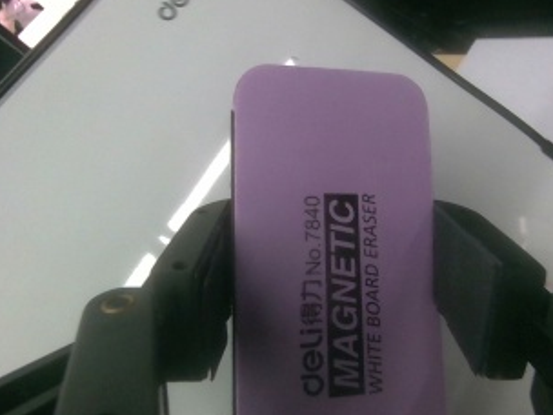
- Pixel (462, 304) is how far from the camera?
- I'd estimate 7.5cm.
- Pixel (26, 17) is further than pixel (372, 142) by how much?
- Looks like 124.4cm.
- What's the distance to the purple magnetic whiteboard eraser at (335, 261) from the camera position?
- The camera is 8.6cm from the purple magnetic whiteboard eraser at (335, 261).
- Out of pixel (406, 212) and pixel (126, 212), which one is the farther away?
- Pixel (126, 212), by depth.
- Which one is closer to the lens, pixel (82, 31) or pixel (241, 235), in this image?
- Pixel (241, 235).
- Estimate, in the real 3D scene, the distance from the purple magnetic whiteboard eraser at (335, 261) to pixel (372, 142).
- Close to 2.8cm.
